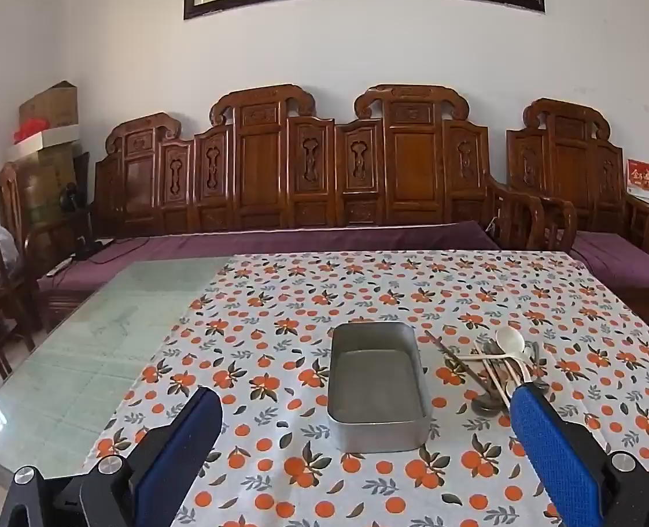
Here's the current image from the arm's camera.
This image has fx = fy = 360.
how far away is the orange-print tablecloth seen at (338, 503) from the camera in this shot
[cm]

Approximately 31.4 cm

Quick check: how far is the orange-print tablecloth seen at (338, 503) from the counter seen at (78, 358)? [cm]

Approximately 58.7 cm

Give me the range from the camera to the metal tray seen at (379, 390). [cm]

Approximately 47.4 cm

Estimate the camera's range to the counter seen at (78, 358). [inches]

Approximately 22.9 in

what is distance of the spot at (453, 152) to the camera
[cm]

Approximately 149.4 cm

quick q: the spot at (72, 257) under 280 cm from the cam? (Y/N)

Y

